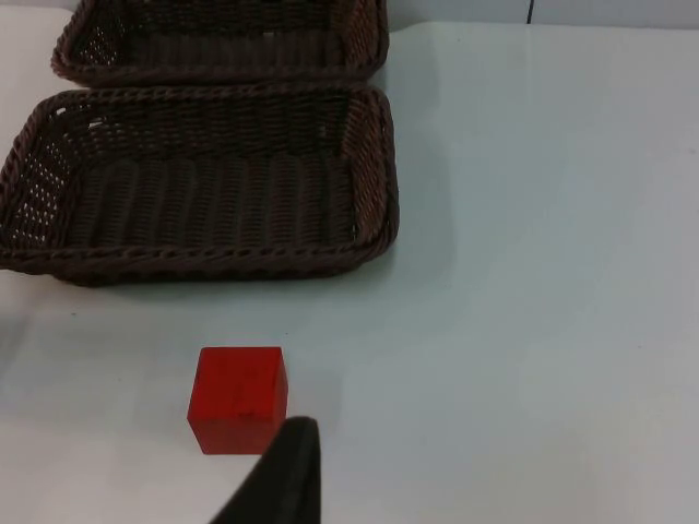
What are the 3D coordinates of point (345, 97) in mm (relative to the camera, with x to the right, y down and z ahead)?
(-2, -149, 543)

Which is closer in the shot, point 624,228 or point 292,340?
point 292,340

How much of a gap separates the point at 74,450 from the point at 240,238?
0.187 metres

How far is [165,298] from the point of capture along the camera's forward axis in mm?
492

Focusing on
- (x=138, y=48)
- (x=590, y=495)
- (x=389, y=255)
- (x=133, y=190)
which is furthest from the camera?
(x=138, y=48)

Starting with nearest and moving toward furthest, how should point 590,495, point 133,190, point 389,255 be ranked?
point 590,495
point 389,255
point 133,190

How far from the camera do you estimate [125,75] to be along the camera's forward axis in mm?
553

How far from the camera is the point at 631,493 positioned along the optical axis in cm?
38.5

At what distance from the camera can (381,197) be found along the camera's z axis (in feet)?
1.510

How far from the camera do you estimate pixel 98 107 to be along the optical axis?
55.2 centimetres

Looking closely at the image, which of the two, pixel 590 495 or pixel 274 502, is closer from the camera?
pixel 274 502

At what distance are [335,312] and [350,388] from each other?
6.3 cm

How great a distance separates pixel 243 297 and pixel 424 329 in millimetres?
135

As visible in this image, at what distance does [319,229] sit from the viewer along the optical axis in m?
0.510

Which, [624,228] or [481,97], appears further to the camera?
[481,97]

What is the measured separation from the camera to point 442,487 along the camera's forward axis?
0.392m

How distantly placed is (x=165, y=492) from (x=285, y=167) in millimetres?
279

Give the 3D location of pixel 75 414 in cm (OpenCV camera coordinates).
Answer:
(-17.6, 8.7, 43.4)

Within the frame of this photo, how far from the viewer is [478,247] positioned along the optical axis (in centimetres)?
51.1

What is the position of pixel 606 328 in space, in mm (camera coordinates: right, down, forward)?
(177, 32, 458)

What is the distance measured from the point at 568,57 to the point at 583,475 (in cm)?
44.1

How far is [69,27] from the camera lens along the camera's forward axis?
1.980 feet

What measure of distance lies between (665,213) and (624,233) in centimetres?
4.2
